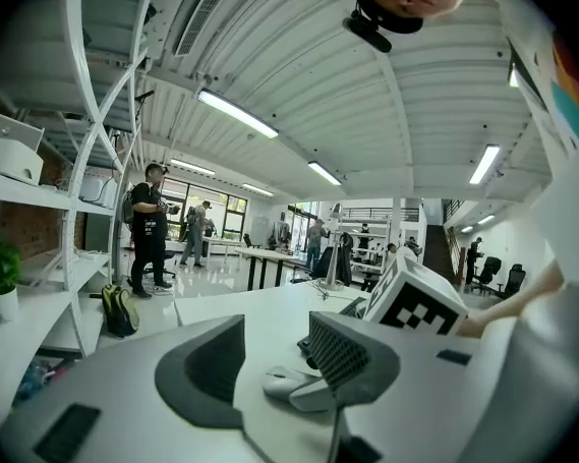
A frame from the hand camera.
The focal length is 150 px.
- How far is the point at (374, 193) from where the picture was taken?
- approximately 431 centimetres
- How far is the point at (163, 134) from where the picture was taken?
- approximately 244 centimetres
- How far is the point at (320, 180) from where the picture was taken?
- approximately 446 centimetres
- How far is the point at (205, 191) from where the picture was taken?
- approximately 469 centimetres
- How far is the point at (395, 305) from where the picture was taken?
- approximately 10 centimetres
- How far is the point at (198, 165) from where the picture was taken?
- approximately 368 centimetres
